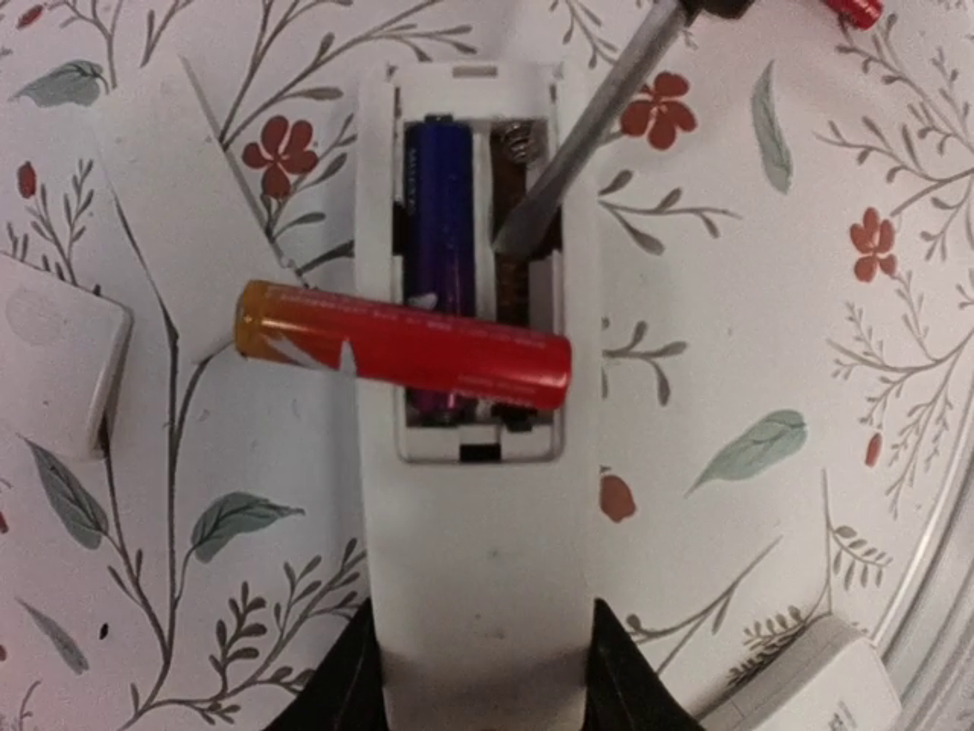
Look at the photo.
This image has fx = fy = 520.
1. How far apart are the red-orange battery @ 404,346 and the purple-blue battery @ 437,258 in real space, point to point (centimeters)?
1.6 cm
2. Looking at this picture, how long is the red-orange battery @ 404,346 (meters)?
0.043 m
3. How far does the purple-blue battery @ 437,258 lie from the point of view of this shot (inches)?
2.8 in
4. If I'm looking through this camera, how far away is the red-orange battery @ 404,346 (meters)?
0.062 m
